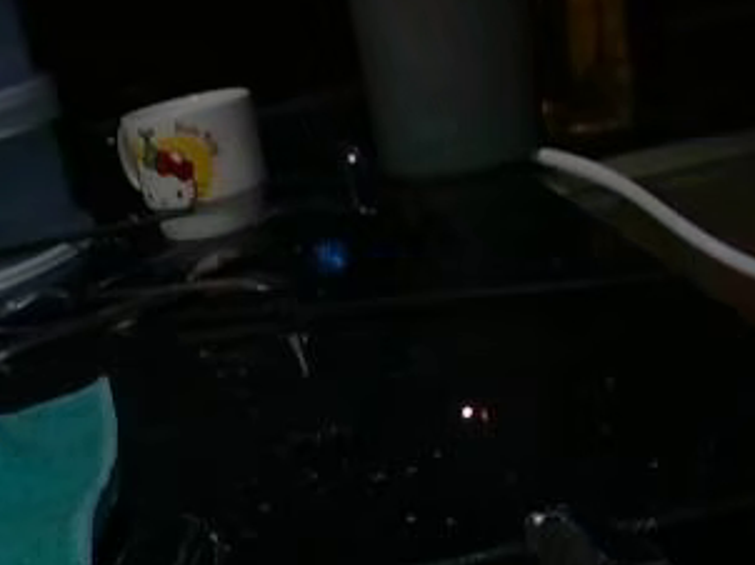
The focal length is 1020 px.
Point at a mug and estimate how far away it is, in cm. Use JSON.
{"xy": [188, 148], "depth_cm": 64.6}
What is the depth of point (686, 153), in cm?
72.0
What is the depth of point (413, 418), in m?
0.37
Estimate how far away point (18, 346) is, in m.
0.53
